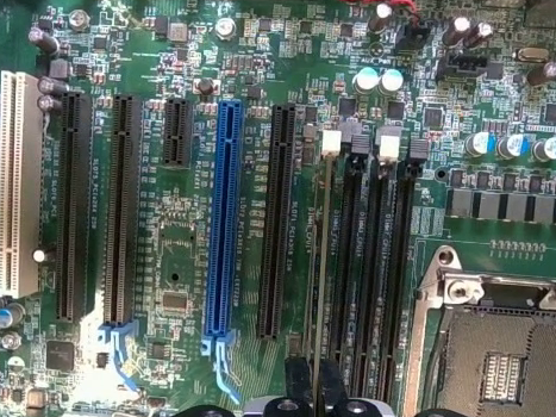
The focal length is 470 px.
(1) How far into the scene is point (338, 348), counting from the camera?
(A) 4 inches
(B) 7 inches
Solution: B
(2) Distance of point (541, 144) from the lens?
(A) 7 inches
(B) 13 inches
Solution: A
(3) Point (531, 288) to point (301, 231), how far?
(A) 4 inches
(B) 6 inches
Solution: A
